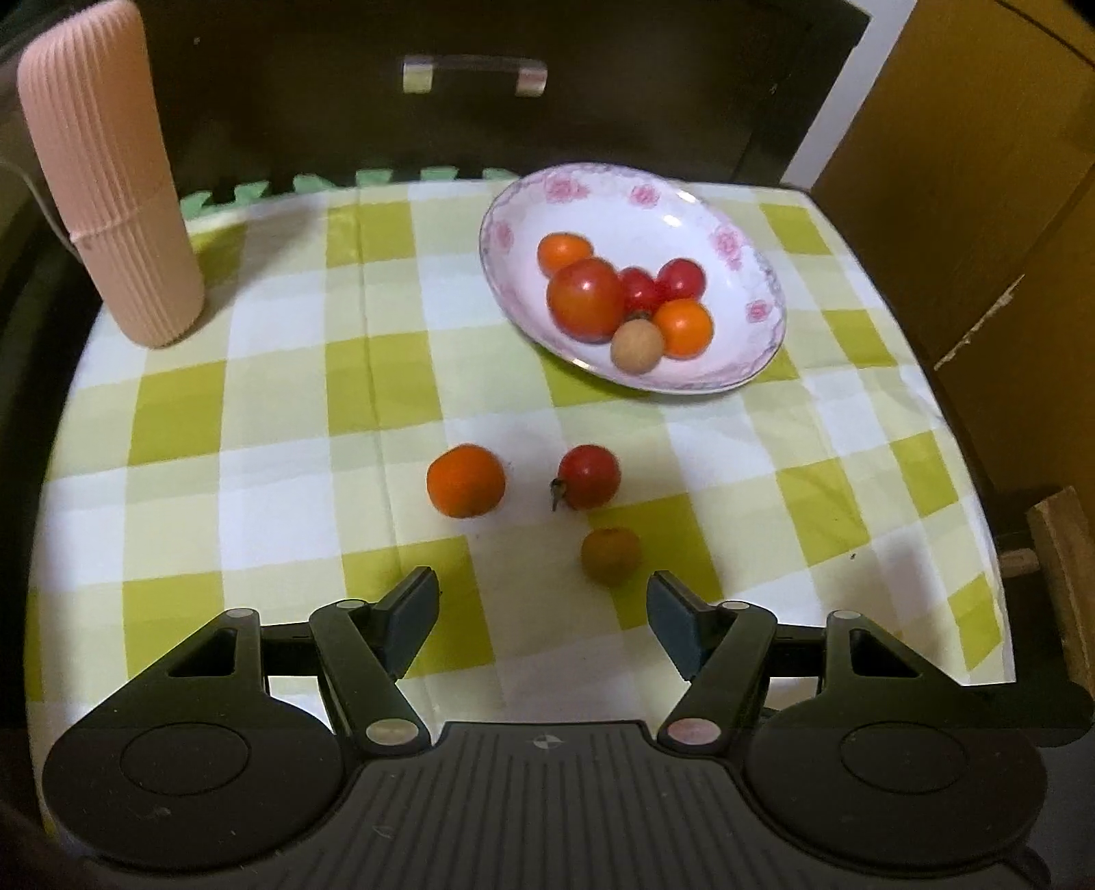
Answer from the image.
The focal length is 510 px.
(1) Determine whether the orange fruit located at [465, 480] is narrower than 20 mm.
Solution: No
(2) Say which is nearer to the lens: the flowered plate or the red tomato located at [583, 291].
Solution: The red tomato
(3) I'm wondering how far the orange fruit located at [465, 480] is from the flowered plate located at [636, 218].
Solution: Approx. 227 mm
